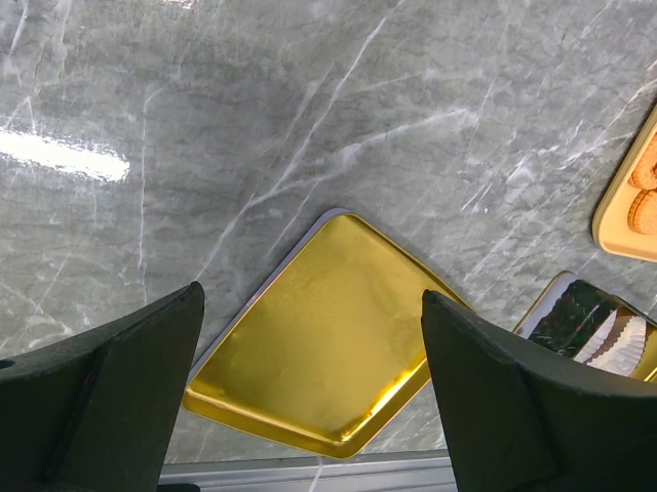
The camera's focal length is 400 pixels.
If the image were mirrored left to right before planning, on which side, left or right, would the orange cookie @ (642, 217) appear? left
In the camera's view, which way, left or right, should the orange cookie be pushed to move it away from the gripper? right
